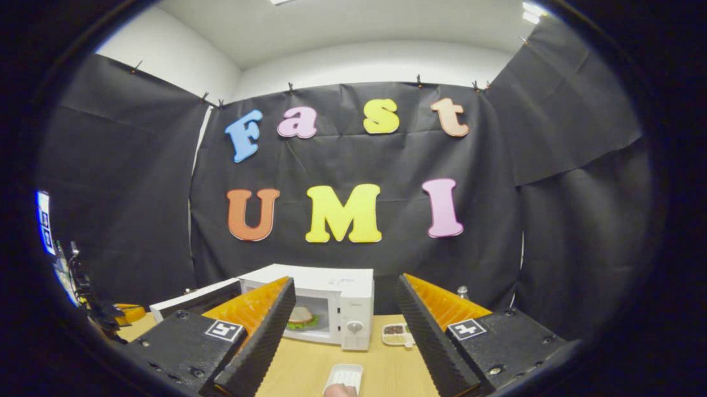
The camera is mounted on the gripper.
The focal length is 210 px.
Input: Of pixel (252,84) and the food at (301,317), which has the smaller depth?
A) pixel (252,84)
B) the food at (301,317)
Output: B)
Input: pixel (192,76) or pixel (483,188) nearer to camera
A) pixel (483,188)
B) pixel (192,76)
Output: A)
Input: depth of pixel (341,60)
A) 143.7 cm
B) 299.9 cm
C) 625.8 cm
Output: A)
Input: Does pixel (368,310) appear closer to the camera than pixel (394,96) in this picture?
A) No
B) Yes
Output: B)
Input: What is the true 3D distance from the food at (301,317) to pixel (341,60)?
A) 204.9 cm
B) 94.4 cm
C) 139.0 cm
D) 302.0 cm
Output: A)
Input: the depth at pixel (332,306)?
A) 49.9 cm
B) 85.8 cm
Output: A)
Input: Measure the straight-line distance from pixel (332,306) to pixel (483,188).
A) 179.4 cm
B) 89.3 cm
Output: B)
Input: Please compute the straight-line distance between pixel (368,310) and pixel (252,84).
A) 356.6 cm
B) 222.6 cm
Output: B)
